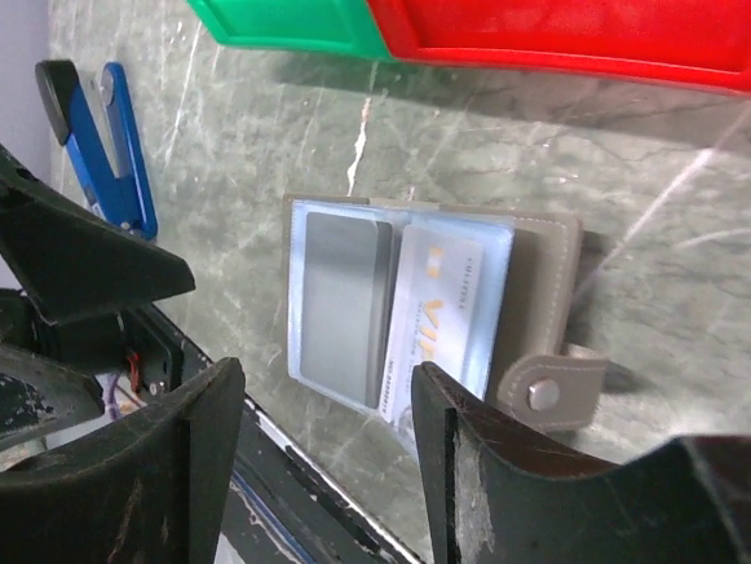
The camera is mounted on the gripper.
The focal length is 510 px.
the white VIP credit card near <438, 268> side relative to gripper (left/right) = right
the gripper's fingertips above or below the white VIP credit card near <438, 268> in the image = below
